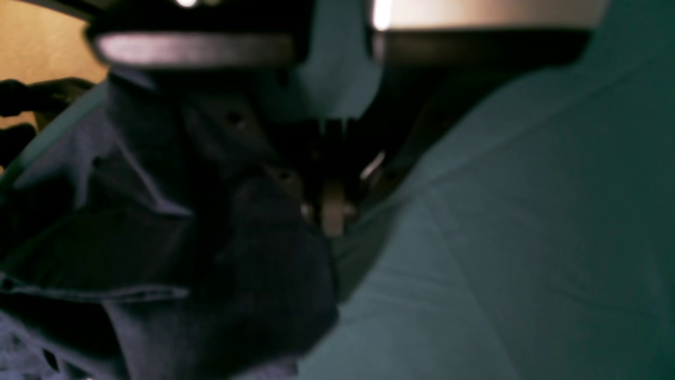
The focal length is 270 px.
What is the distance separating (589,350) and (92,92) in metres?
0.407

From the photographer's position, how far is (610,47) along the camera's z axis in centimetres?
18.3

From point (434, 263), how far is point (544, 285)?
3.10 inches

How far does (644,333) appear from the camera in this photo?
21.5 cm

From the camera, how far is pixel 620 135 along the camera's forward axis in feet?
0.629

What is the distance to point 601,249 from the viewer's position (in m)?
0.204

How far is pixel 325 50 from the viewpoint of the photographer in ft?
0.606

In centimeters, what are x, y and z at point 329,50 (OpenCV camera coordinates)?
(-0.5, -9.2, 18.5)

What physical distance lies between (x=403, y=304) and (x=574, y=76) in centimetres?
19.5

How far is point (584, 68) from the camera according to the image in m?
0.185

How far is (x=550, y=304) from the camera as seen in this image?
0.694 feet

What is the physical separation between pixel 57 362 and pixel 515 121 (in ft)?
1.149

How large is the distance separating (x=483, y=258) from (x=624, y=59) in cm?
16.3

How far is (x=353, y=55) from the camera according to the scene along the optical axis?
185 millimetres

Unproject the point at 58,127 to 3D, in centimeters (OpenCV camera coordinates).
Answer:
(-19.1, -4.2, 19.4)

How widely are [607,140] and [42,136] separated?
1.272 ft

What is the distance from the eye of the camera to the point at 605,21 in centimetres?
18.1

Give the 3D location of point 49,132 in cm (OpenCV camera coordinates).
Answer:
(-19.8, -3.9, 19.4)
